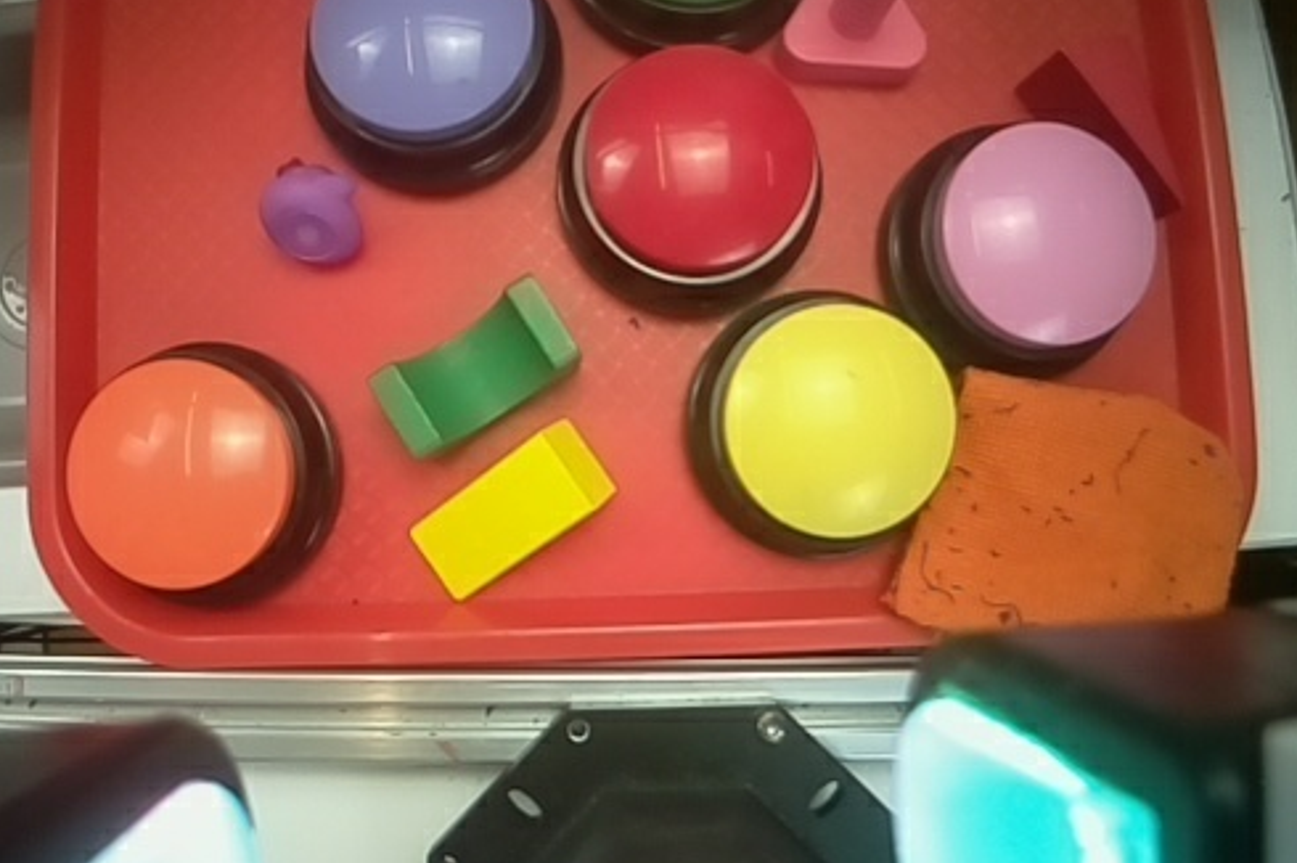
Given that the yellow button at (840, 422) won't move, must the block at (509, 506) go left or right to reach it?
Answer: right
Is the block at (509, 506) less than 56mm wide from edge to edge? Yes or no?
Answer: yes
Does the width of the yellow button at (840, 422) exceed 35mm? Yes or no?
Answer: yes
